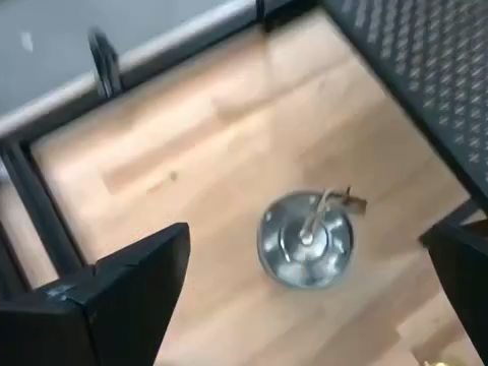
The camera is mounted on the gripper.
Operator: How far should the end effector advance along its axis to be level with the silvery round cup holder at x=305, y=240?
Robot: That'd be 17.4 centimetres.
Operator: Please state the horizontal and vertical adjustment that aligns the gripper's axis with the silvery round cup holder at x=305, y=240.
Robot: You'd move 1.4 centimetres right and 9.6 centimetres down.
